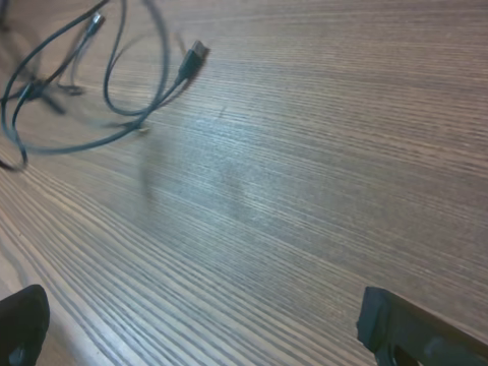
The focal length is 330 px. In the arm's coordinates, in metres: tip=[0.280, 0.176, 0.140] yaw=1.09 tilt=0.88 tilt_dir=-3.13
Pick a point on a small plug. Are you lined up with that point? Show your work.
Small plug: at (193, 60)
Where the gripper would land if lowered straight down: (321, 297)
Error right in the picture ≈ -0.106 m
Error up in the picture ≈ 0.229 m
Picture right, in the arm's axes = (cos(yaw), sin(yaw)) = (cos(1.09), sin(1.09)) = (0.462, 0.887)
Picture up, in the arm's axes = (-sin(yaw), cos(yaw)) = (-0.887, 0.462)
Move = error right × picture right + error up × picture up = -0.106 × (0.462, 0.887) + 0.229 × (-0.887, 0.462) = (-0.252, 0.012) m
Target = tip + move = (0.280, 0.176) + (-0.252, 0.012) = (0.028, 0.188) m
Length of the move = √((-0.252)² + 0.012²) = 0.252 m
Lined up (within 0.02 m)? 0.252 ≥ 0.02, so no
